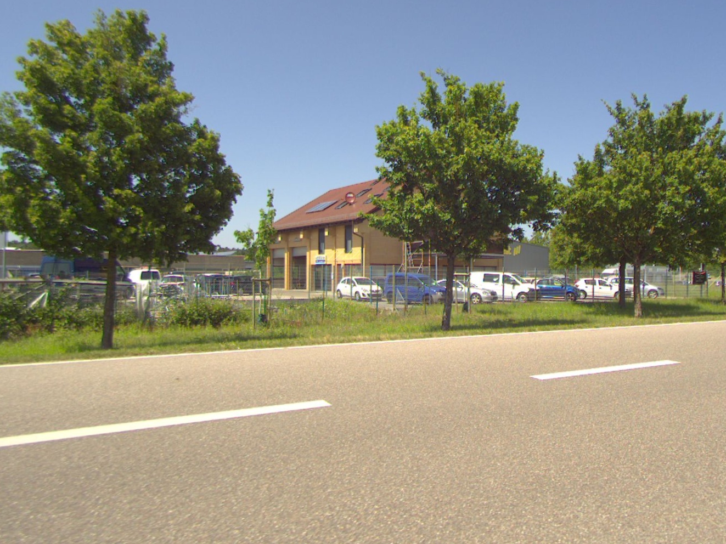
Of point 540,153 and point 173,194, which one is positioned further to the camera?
point 540,153

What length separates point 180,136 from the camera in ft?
41.8

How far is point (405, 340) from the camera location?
32.5ft

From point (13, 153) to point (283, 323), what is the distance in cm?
1021

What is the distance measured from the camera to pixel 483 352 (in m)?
8.83

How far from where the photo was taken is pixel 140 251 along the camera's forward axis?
12.2 meters

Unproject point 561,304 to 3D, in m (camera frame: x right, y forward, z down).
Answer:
(9.90, 26.33, 1.58)

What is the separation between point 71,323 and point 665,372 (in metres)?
18.0

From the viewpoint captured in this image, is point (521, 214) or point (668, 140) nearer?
point (521, 214)

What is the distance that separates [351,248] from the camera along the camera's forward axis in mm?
45632

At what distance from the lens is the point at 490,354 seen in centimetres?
857

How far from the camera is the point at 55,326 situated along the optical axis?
1797 centimetres

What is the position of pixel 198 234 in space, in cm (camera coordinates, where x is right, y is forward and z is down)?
(-388, 1317, -85)

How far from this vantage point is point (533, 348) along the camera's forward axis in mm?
9260

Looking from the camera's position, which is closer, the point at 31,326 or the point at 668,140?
the point at 31,326

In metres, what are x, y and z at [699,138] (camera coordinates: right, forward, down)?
(13.80, 21.15, -5.25)

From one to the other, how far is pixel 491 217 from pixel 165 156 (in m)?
9.08

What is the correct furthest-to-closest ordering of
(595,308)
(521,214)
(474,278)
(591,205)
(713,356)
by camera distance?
(474,278) → (595,308) → (591,205) → (521,214) → (713,356)

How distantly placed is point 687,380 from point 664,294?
33.3m

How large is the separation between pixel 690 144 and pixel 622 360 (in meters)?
15.1

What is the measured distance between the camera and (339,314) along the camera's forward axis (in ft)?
81.5

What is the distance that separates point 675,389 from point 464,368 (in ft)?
8.64

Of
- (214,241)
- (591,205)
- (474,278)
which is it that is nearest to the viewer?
(214,241)
